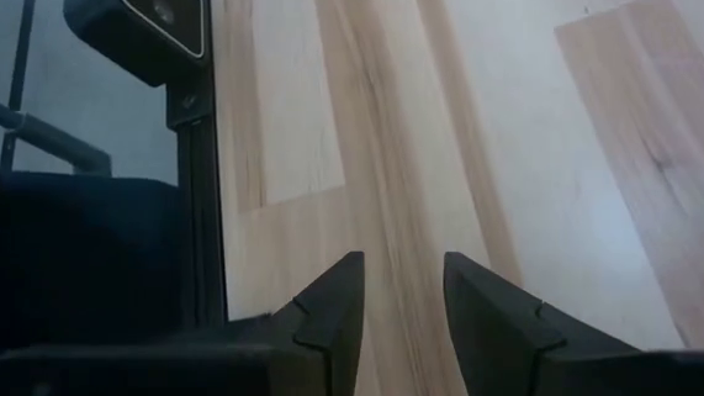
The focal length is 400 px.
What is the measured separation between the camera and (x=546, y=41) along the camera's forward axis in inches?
5.62

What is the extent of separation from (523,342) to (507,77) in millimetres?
111

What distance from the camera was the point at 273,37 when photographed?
0.617ft

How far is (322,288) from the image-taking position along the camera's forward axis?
0.080 metres

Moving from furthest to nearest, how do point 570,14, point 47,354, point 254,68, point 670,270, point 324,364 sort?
1. point 254,68
2. point 570,14
3. point 670,270
4. point 324,364
5. point 47,354

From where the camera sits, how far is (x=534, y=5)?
0.148m

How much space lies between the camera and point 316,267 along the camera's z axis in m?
0.149

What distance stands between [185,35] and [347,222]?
11.0 cm

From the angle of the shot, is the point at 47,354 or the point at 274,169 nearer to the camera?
the point at 47,354

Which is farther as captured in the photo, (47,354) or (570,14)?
(570,14)

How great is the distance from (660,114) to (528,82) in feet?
0.139

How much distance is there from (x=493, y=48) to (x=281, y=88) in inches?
3.55

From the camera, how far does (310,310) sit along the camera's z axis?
7.1cm

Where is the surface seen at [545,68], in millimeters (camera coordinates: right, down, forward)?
(70, -47, 140)

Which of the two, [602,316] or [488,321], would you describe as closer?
[488,321]

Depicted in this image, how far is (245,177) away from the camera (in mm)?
171

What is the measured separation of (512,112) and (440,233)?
0.050m

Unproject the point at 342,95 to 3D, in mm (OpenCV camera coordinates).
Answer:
(-4, -43, 166)

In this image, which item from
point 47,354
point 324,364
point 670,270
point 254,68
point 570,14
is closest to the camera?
point 47,354

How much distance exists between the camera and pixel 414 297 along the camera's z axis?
13.4cm

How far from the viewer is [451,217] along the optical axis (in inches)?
5.39

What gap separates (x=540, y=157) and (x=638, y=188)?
30 millimetres

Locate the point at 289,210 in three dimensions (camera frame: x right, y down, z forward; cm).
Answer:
(-2.5, 0.5, 15.9)
